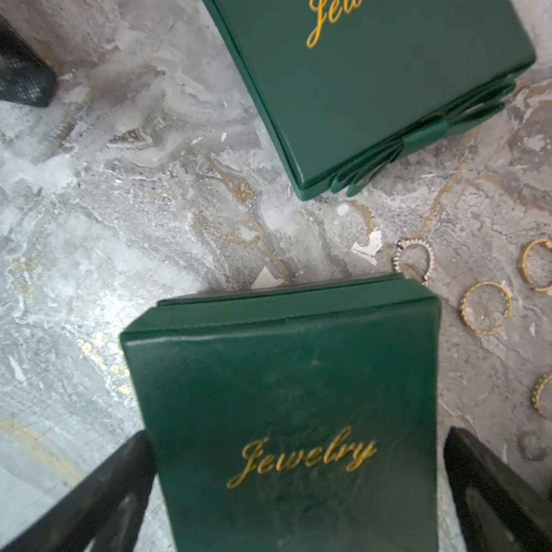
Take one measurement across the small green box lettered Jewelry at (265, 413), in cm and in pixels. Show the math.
True size: about 8.0 cm
Edges: (141, 413), (436, 413)
Size in the image = 436 - 141 = 295 px
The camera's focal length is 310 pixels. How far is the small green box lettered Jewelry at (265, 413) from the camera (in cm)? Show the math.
Depth = focal length * true size / size in the image = 310 * 8.0 / 295 = 8.4 cm
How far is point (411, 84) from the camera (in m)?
0.097
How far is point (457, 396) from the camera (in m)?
0.133
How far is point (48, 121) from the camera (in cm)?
13.3
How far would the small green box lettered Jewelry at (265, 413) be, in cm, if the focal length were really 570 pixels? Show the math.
Depth = focal length * true size / size in the image = 570 * 8.0 / 295 = 15.5 cm
